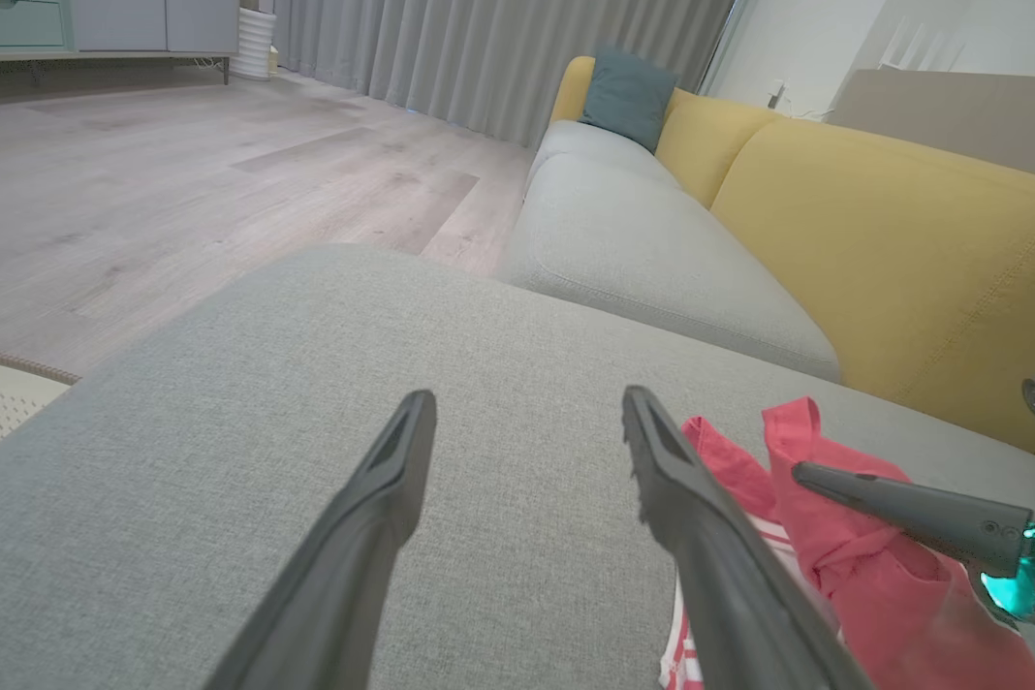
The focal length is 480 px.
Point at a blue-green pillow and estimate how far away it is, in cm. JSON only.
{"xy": [631, 85], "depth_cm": 251.5}
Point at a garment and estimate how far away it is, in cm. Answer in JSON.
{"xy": [856, 565], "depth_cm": 19.5}
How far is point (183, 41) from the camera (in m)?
2.11
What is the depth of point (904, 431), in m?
0.48
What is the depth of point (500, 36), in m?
3.20
